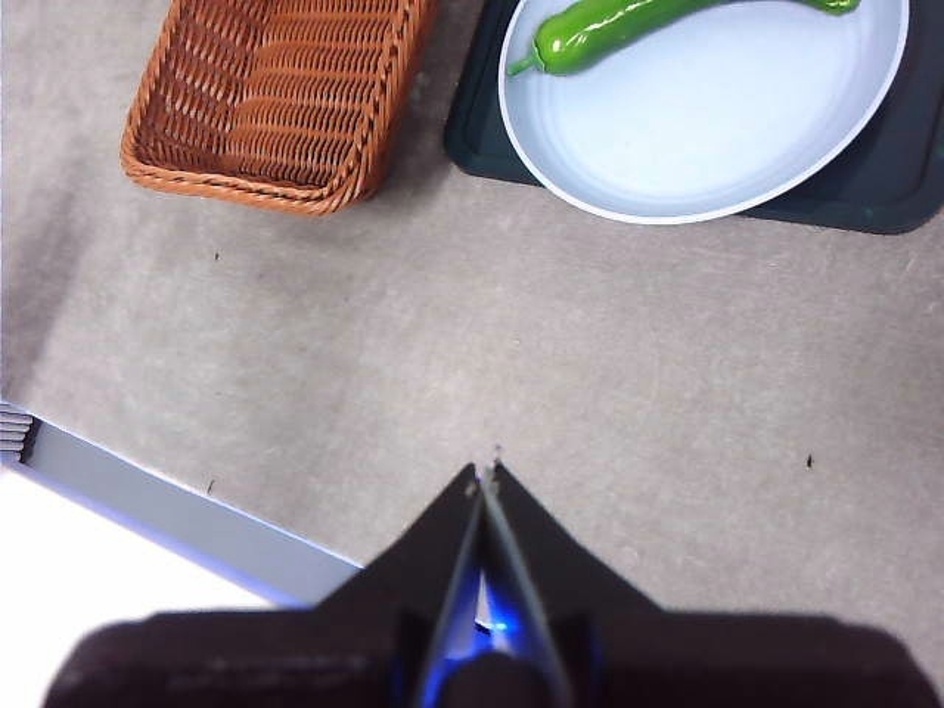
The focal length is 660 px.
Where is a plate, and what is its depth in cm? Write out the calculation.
Location: (710, 117)
Edge pixels: (502, 112), (873, 112)
Size in pixels = 873 - 502 = 371 px
True size ~ 18.0 cm
Distance from the camera = focal length * true size / size in pixels = 660 * 18.0 / 371 = 32.0 cm
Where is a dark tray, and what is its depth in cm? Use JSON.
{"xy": [882, 188], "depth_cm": 31.7}
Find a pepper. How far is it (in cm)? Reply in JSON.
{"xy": [575, 37], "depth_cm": 35.7}
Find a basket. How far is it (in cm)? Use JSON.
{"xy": [270, 102], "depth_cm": 45.3}
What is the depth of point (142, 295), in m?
0.485
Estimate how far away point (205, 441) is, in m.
0.436
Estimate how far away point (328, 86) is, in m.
0.436
